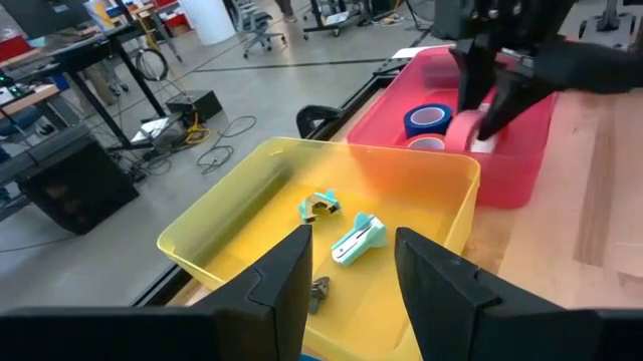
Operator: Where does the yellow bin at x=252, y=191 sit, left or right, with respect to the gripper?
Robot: Looks like left.
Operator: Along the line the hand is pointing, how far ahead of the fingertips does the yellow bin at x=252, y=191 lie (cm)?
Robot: Roughly 27.8 cm.
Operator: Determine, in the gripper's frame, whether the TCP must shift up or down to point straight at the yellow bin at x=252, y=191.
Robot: Go down.
